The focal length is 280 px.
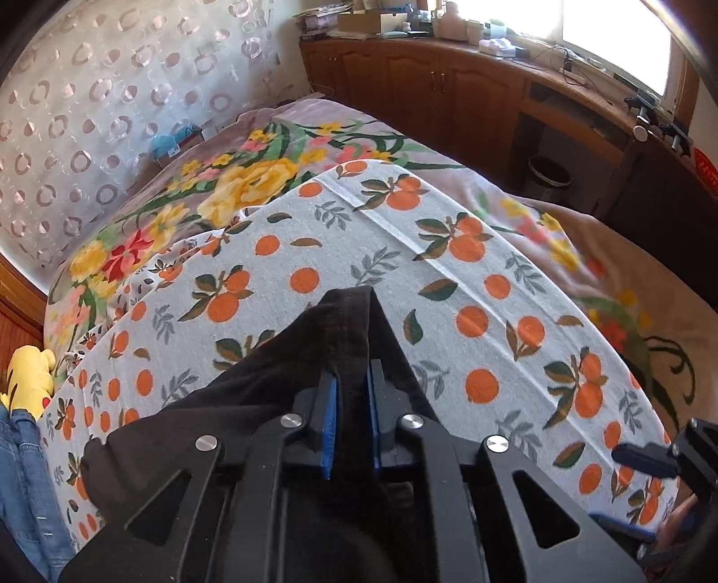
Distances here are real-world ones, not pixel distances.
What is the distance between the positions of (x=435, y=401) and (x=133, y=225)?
1047 mm

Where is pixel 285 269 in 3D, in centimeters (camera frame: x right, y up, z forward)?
(-4.9, 2.3, 19.7)

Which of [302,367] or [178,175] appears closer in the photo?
[302,367]

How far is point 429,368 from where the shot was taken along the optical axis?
5.97 inches

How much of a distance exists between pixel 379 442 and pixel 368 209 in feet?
0.607

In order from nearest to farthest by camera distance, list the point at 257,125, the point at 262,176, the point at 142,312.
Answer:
the point at 142,312 < the point at 262,176 < the point at 257,125

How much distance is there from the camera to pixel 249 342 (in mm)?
173

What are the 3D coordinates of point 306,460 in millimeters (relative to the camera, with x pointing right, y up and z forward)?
(-12, -43, 65)

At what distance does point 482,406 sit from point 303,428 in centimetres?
11.0

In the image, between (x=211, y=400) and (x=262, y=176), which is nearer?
(x=211, y=400)

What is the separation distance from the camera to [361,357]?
125 mm

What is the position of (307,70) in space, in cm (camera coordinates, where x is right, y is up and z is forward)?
(-31.9, 162.3, 142.9)

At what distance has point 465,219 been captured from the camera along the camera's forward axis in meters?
0.201

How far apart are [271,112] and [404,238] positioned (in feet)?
3.760

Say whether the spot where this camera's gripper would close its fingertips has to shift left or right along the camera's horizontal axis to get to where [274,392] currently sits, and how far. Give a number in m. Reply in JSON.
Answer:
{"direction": "left", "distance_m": 0.040}

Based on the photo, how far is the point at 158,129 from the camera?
1133mm

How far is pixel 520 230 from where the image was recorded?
0.506m

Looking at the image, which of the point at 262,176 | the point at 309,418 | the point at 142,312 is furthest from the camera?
the point at 262,176

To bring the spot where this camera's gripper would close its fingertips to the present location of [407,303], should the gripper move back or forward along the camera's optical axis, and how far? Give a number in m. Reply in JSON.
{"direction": "forward", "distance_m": 0.042}

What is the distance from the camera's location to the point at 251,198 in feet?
2.182

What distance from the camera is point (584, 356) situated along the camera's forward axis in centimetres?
13.6

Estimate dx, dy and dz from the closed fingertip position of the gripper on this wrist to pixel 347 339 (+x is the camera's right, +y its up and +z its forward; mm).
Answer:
(-3, 16, 4)

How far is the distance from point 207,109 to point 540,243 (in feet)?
6.104

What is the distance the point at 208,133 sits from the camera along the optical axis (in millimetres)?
1316

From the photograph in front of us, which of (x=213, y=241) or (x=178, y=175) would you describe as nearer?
(x=213, y=241)

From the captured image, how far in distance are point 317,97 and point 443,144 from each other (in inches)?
39.22

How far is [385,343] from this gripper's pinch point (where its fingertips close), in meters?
0.024
